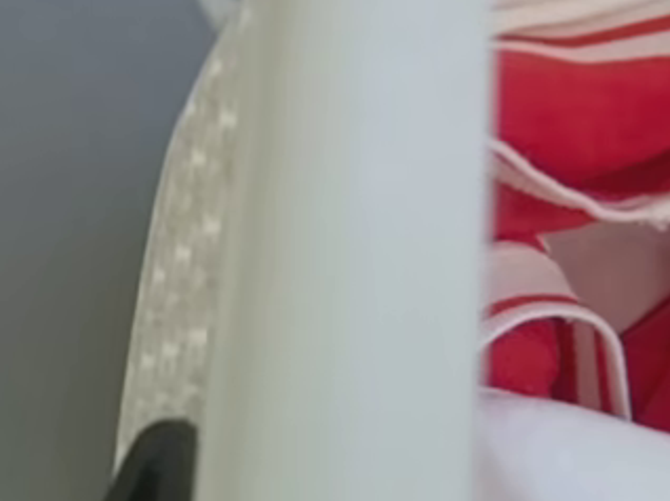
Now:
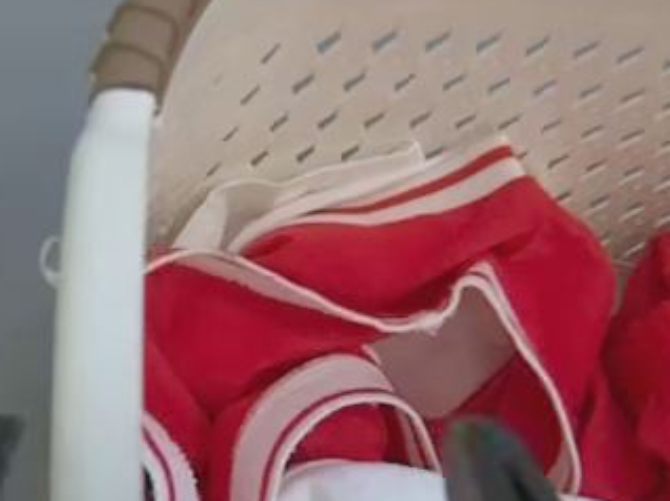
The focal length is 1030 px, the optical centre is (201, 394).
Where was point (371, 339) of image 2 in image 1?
[559, 227]
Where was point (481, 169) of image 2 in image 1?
out of view
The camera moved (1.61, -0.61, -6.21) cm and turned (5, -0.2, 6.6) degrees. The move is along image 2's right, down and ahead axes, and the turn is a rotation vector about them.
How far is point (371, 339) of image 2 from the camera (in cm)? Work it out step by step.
Match in image 1: (559, 227)
Lens distortion: small
Corrected for the turn = (559, 227) rotated by (-5, 0.2, -6.6) degrees = (543, 278)
Shift in x = 543 - 371 = 172 px
Pixels from centre = 543 - 201 = 342 px
Depth = (focal length * move right - pixels from centre * move ahead) / shift = (1030 * 1.61 - 342 * (-6.21)) / 172 = (1658.3 - (-2123.82)) / 172 = 3782.12 / 172 = 22.0 cm
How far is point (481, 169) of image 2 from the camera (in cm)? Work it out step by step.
Match in image 1: out of view, so can't triangulate
Depth: about 22.3 cm
